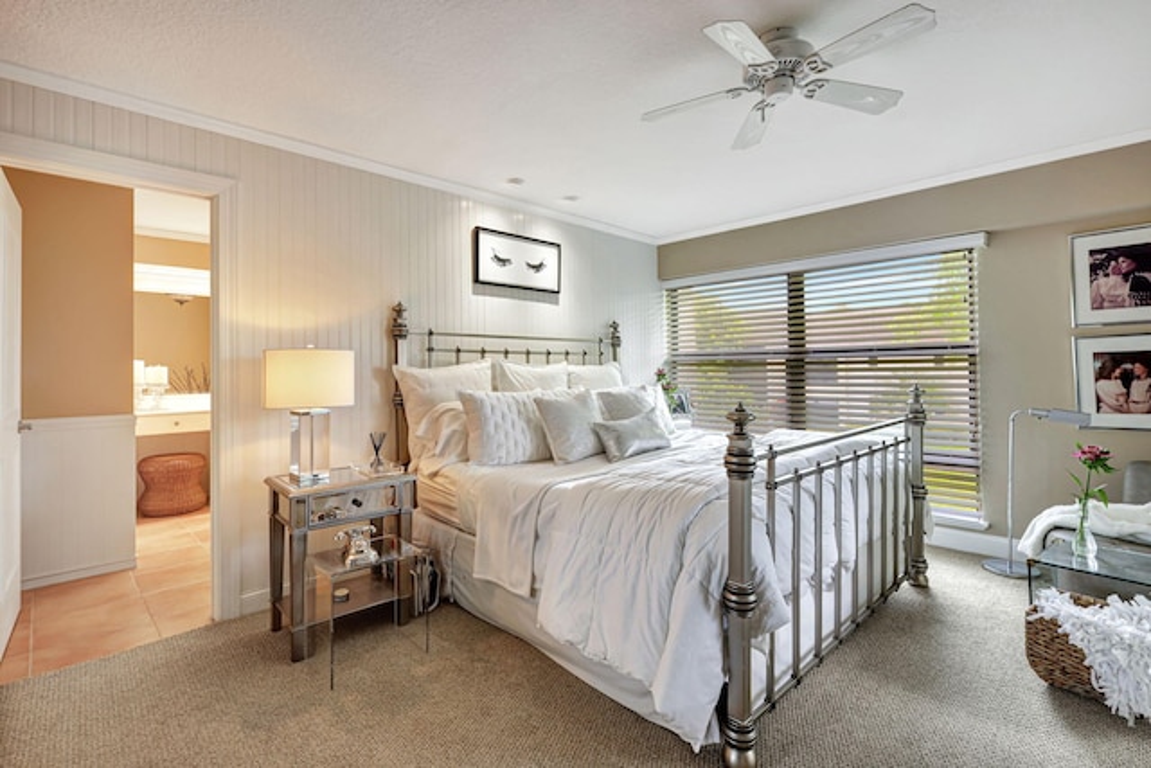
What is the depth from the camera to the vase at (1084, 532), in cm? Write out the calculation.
Edge pixels: (1089, 499), (1089, 563)
Physical size parallel to the image plane ≈ 28.5 cm
Size in pixels = 563 - 499 = 64 px
Focal length ≈ 560 px
Distance from the camera = focal length · physical size / size in pixels = 560 · 28.5 / 64 = 249.4 cm
